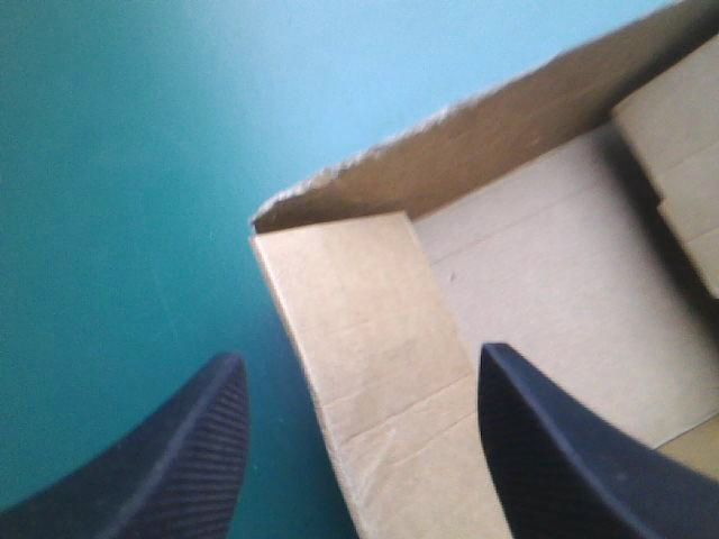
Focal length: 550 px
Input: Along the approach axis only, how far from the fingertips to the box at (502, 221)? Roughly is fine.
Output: approximately 21cm
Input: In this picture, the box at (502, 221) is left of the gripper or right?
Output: right
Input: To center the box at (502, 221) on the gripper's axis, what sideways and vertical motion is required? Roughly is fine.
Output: right: 9cm, down: 3cm
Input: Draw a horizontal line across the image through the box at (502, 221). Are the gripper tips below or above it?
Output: below
